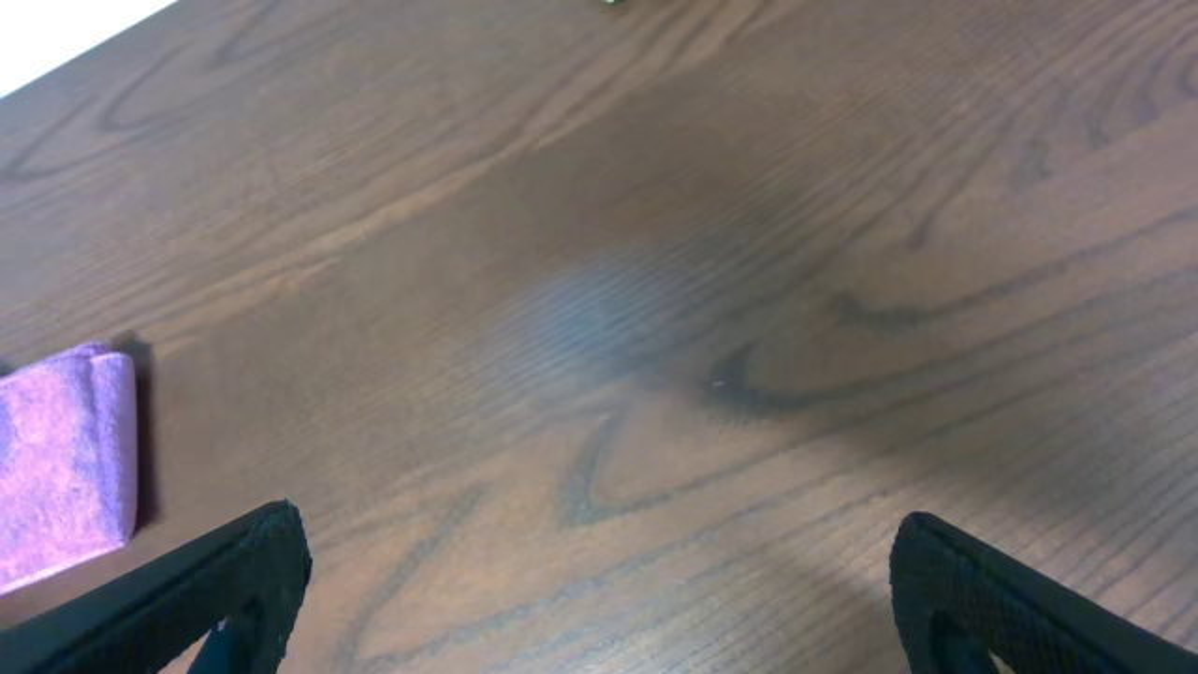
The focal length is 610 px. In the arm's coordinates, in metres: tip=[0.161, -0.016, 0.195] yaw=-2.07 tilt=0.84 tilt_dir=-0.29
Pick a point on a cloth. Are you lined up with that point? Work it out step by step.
Cloth: pixel (68, 399)
Where the gripper would land if lowered vertically: (696, 575)
Offset right in the picture ~ -0.354 m
Offset up in the picture ~ 0.092 m
Picture right, in the arm's axes = (cos(yaw), sin(yaw)) = (cos(-2.07), sin(-2.07)) = (-0.479, -0.878)
Picture up, in the arm's axes = (-sin(yaw), cos(yaw)) = (0.878, -0.479)
Move = offset right * picture right + offset up * picture up = -0.354 * (-0.479, -0.878) + 0.092 * (0.878, -0.479) = (0.250, 0.267) m
Goal = tip + move = (0.161, -0.016) + (0.250, 0.267) = (0.411, 0.251) m
Length of the move = sqrt(0.250**2 + 0.267**2) = 0.366 m
Lined up (within 0.02 m)? 0.366 >= 0.02, so no
